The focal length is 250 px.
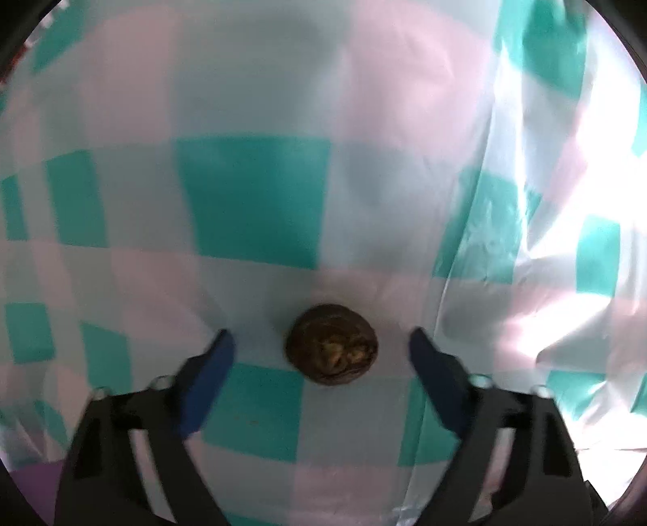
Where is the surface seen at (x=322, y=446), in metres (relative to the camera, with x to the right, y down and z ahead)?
(0.000, 0.092, 0.104)

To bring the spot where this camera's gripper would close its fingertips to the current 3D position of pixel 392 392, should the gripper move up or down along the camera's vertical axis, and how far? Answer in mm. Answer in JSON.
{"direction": "down", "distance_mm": 28}

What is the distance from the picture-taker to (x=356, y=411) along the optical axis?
10.9cm

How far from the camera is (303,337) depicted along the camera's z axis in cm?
10.0

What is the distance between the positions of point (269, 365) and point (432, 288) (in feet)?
0.289

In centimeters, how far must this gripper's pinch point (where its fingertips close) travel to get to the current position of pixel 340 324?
3.3

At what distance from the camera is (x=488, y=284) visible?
0.367 ft

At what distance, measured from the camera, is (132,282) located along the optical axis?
0.106m

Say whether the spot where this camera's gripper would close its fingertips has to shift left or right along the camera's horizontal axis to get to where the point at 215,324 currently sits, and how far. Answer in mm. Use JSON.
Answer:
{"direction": "left", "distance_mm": 52}

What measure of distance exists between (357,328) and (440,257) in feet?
0.166

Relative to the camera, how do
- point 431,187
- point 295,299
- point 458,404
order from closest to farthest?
point 458,404 → point 431,187 → point 295,299

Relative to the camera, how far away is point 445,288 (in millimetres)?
113

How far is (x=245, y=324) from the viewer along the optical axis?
11.3cm

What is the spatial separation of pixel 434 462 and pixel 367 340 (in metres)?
0.091

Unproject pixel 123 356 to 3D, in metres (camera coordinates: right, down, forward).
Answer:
(-0.124, 0.056, 0.112)

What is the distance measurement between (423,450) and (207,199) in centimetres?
16.6

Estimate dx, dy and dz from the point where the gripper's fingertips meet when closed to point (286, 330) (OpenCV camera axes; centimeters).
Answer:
(-1.6, -0.5, -1.8)

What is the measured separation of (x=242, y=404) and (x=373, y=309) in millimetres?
83

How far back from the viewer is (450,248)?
0.104m

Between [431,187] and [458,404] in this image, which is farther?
[431,187]

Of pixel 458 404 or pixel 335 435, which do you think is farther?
pixel 335 435

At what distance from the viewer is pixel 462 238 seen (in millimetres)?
101

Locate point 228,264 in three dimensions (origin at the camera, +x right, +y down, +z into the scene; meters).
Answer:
(-0.042, -0.002, 0.106)

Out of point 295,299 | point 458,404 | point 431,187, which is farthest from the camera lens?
point 295,299

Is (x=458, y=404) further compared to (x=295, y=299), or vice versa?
(x=295, y=299)

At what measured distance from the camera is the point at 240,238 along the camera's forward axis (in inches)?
3.99

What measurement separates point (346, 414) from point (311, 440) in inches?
0.91
